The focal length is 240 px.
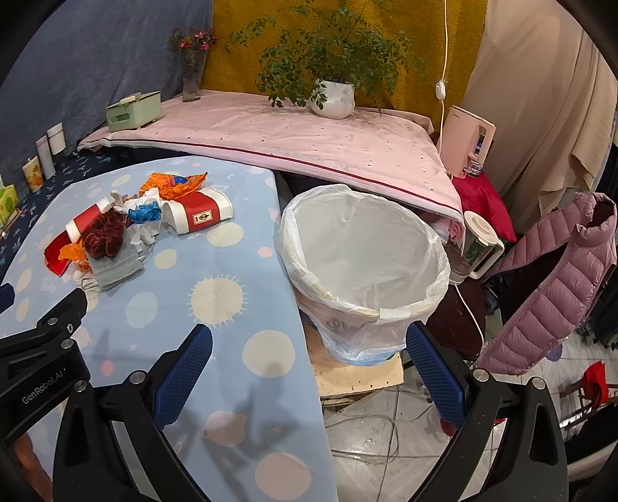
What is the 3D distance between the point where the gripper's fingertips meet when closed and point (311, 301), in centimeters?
13.8

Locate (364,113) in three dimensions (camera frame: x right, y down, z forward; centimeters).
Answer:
(22.1, -60.7, 84.6)

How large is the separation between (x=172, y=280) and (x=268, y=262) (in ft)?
0.404

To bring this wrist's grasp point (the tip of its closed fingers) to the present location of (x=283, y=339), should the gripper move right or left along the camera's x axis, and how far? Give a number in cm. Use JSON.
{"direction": "left", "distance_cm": 2.8}

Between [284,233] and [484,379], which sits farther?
[284,233]

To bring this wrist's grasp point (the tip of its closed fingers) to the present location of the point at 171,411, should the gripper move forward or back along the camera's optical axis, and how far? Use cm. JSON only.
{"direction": "back", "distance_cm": 6.7}

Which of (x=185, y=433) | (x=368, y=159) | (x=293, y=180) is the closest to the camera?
(x=185, y=433)

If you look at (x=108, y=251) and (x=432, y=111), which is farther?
(x=432, y=111)

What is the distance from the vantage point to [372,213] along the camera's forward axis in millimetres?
418

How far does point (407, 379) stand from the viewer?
895 mm

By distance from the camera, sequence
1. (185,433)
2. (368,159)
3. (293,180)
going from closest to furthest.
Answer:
(185,433)
(368,159)
(293,180)

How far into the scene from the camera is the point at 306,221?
0.382 m

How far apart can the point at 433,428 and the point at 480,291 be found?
0.624 metres

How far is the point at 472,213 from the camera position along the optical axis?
0.597 m

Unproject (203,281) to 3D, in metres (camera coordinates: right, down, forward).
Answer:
(-0.125, 0.026, 0.260)

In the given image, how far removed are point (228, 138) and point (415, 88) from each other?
76.7 centimetres

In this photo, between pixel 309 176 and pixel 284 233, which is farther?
pixel 309 176

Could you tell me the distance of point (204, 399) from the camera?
0.175 meters

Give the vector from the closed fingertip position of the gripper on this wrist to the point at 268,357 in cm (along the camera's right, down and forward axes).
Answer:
(-4.1, 5.7, 8.3)

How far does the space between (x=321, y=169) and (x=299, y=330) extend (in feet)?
1.053

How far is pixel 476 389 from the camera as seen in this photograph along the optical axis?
5.8cm

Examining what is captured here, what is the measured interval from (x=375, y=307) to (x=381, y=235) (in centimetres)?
16.5

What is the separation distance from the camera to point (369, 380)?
1.414 ft

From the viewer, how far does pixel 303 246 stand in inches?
16.43

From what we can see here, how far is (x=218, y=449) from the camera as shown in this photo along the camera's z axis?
0.146 meters

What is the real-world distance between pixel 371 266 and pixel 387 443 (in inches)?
30.13

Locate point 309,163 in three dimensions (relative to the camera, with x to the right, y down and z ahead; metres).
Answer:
(-0.003, -0.187, 0.442)
